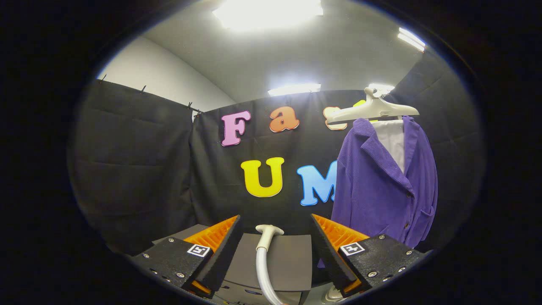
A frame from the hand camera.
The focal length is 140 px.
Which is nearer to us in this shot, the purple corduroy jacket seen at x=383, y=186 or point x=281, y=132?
the purple corduroy jacket seen at x=383, y=186
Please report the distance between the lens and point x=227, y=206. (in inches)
~37.3 inches
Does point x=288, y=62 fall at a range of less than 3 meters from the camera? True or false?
true
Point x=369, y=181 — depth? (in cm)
~30.0 centimeters
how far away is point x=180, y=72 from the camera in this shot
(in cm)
~119.5 centimeters
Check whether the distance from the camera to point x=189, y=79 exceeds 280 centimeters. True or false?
false
